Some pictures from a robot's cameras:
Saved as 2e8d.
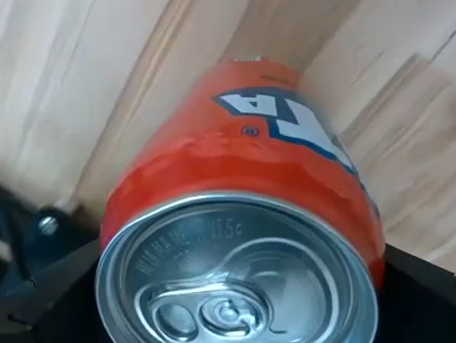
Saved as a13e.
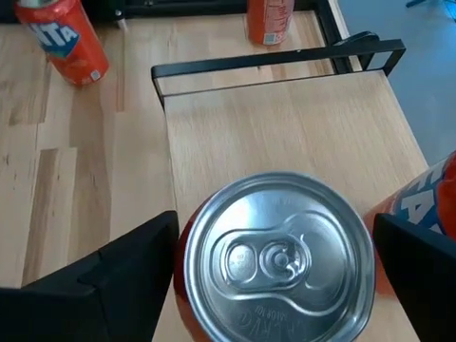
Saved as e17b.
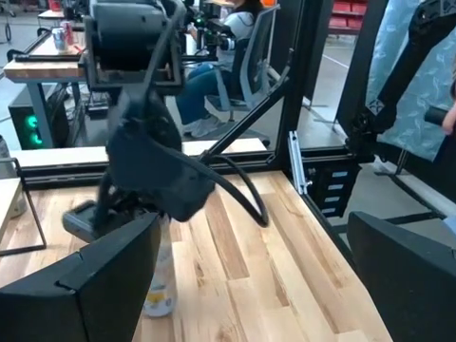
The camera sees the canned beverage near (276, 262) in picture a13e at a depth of 8.2 cm.
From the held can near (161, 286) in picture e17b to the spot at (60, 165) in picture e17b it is 47.3 cm.
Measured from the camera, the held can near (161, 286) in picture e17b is 41.5 cm away.
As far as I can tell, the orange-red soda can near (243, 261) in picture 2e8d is 7.1 cm from the camera.
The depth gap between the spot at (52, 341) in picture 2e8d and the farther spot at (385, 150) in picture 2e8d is 12.0 cm.
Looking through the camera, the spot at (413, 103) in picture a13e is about 143.0 cm away.
